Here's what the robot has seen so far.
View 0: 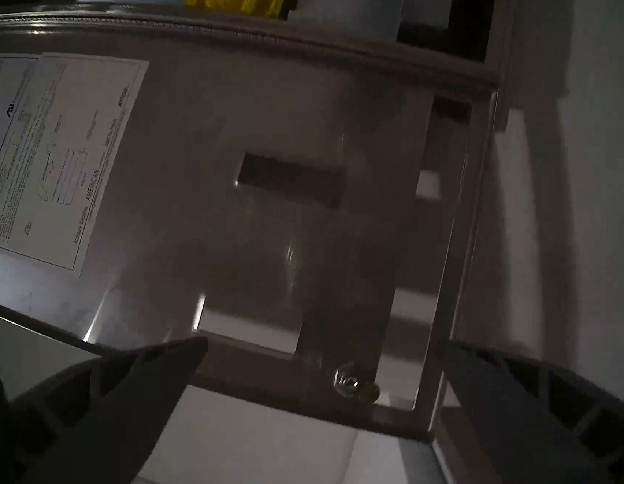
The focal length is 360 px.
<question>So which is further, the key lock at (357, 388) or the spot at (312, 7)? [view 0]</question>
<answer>Probably the spot at (312, 7).</answer>
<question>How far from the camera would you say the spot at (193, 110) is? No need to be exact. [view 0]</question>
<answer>Roughly 31 cm.</answer>
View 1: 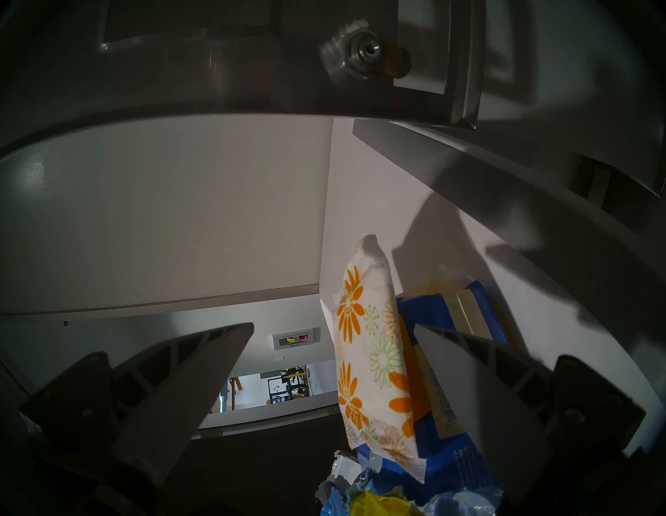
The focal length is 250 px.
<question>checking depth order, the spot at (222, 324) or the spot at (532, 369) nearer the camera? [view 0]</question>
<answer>The spot at (532, 369) is in front.</answer>
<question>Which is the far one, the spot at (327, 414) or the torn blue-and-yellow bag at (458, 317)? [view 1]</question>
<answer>The spot at (327, 414) is further away.</answer>
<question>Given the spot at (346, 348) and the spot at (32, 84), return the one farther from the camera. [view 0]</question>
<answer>The spot at (32, 84) is the more distant one.</answer>
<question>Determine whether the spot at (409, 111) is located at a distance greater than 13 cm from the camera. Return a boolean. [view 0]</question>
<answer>true</answer>
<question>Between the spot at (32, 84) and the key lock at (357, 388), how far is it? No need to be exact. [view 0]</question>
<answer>Approximately 43 cm.</answer>
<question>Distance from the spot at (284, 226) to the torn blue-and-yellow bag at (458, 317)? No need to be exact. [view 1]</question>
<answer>It's about 47 cm.</answer>
